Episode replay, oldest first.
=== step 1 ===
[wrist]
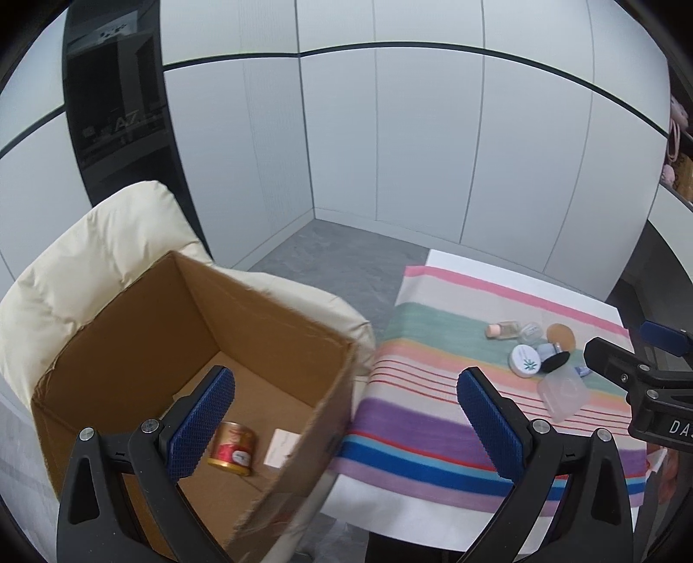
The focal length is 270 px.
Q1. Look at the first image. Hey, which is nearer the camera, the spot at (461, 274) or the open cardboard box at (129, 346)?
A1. open cardboard box at (129, 346)

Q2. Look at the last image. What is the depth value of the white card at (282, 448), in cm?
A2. 27.3

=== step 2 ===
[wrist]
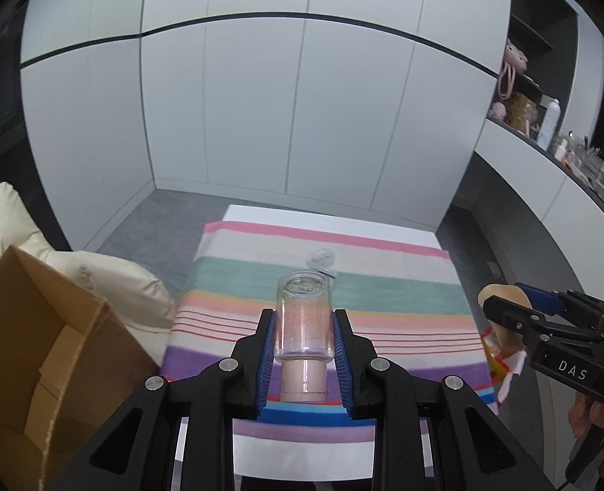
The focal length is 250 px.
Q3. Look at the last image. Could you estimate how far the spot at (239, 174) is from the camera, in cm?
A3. 131.6

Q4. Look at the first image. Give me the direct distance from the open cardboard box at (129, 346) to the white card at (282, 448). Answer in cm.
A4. 23.9

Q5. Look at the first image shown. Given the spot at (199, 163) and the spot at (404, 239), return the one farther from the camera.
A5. spot at (404, 239)

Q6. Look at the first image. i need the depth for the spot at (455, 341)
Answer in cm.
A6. 39.3

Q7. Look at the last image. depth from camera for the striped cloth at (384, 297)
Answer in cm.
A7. 44.0

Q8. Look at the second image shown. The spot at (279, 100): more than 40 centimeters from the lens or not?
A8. Yep.

